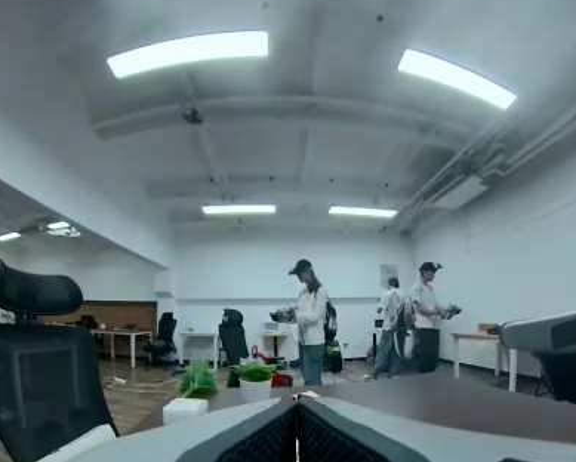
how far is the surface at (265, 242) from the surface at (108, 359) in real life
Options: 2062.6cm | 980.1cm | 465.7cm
465.7cm
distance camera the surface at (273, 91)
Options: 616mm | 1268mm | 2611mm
2611mm
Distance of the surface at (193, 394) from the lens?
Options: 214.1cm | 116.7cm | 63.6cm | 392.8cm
63.6cm
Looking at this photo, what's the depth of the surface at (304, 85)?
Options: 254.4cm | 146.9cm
254.4cm
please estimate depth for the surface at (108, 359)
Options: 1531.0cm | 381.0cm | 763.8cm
381.0cm
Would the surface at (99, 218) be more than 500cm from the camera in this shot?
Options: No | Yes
No
